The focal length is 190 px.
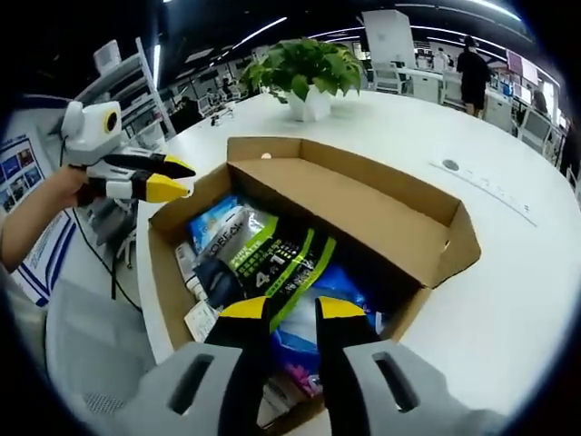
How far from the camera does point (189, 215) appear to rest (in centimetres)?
26.5

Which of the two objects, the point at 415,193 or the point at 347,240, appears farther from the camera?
the point at 415,193

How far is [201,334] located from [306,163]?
0.974ft

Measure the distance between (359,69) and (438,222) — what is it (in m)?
0.545

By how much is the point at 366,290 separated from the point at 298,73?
1.768 feet

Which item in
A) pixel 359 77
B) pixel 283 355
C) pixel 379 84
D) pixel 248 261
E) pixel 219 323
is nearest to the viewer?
pixel 219 323

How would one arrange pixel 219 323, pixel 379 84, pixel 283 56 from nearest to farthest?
pixel 219 323 → pixel 283 56 → pixel 379 84

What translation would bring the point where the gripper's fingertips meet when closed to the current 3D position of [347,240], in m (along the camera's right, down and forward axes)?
(0.030, -0.036, 0.009)

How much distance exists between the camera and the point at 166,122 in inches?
60.72

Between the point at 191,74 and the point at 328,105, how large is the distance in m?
6.600

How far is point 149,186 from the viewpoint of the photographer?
15.5 centimetres

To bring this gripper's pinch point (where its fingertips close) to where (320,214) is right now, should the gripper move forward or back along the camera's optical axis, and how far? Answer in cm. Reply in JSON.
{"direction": "forward", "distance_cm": 2.5}

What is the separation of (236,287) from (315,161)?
25.8 centimetres

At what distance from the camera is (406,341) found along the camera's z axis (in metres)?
0.128

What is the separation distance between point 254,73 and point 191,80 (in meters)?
6.469

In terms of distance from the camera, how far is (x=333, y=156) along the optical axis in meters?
0.306

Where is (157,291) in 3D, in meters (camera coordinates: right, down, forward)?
(-0.121, 0.070, 0.133)

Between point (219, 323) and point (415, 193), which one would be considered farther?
point (415, 193)

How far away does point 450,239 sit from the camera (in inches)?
5.39

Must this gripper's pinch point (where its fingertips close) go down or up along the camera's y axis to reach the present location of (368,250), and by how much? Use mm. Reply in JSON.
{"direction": "up", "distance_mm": 31}

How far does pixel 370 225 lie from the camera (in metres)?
0.153

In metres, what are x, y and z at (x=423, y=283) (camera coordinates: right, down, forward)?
(0.080, 0.042, 0.090)

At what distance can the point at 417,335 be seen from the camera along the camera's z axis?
0.420 ft

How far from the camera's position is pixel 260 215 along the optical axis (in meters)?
0.230

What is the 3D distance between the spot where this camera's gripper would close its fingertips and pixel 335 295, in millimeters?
21

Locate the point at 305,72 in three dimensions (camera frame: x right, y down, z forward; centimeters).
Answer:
(4.0, -39.6, 42.4)

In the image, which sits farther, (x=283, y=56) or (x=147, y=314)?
(x=283, y=56)
